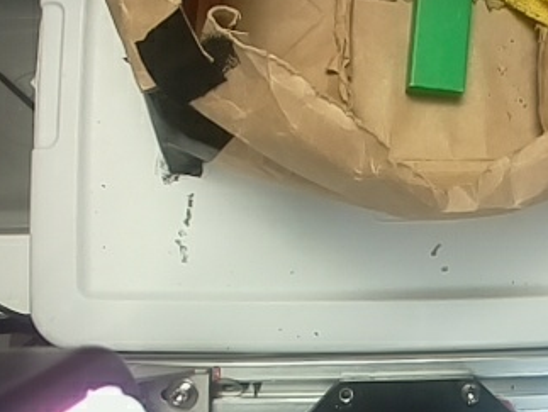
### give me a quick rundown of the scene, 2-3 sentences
A crumpled brown paper bag or paper-lined container with black tape on its side sits on a white plastic surface with dark marks on it. Inside are a green block and part of something yellow at the top right corner. Metal rails and a black plate with screws run along the bottom, with a blurry purple-tinted object at the lower left.

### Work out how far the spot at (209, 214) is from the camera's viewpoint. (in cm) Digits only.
29.2

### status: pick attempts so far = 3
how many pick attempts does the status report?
The status reports 3 pick attempts so far.

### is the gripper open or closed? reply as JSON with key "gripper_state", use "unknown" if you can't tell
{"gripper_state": "unknown"}

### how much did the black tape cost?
I can't tell the tape's price from a photo.

